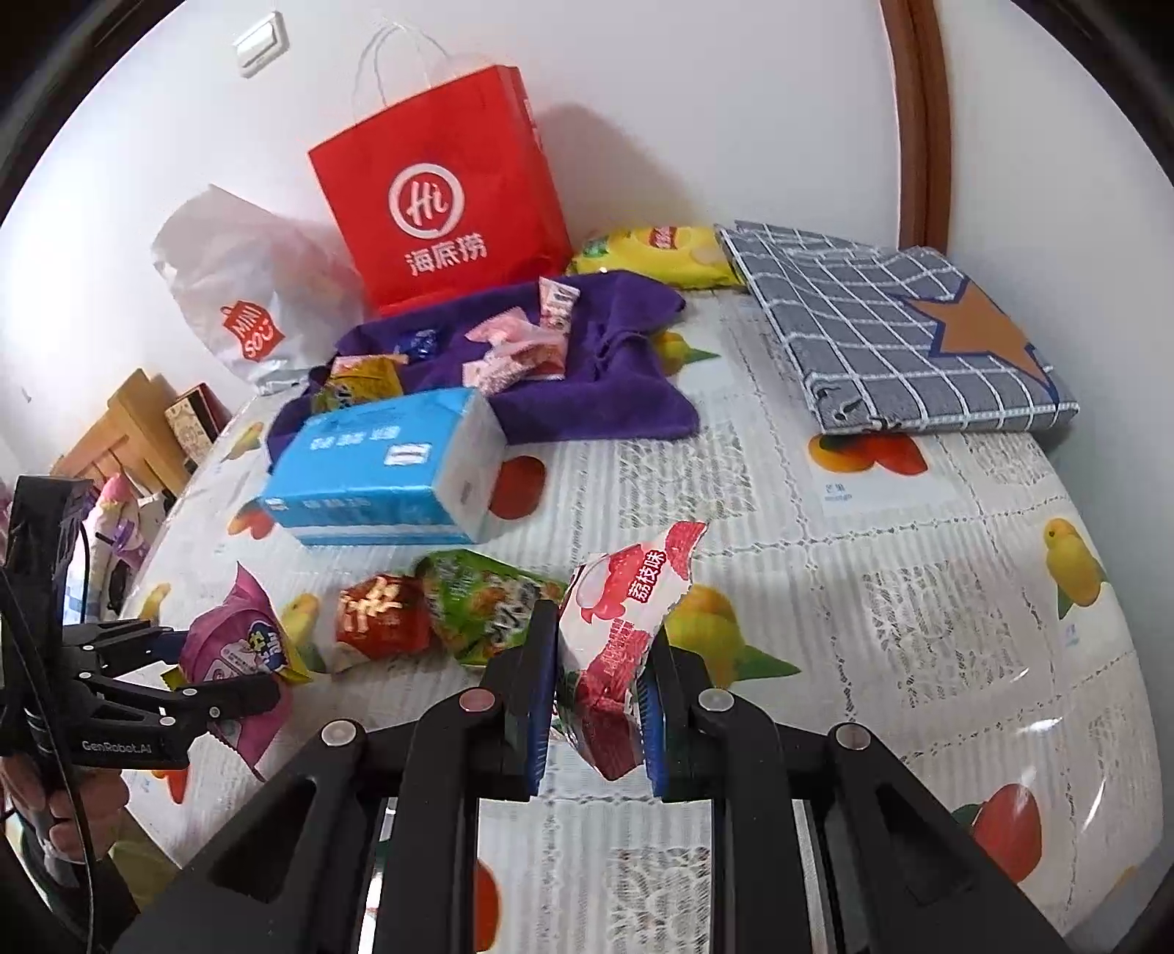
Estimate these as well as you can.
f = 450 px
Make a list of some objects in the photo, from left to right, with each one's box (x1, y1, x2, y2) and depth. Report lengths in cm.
blue box: [261, 388, 506, 545]; 22.5 cm
purple towel: [267, 272, 699, 462]; 27.6 cm
red paper bag: [310, 65, 572, 316]; 35.0 cm
yellow snack bag: [313, 355, 404, 414]; 30.2 cm
red candy packet: [336, 574, 431, 665]; 21.1 cm
green snack packet: [415, 550, 566, 667]; 18.4 cm
pink candy wrapper: [556, 522, 707, 781]; 9.7 cm
yellow snack bag: [568, 226, 743, 289]; 41.1 cm
folded checkered cloth: [717, 222, 1079, 434]; 28.7 cm

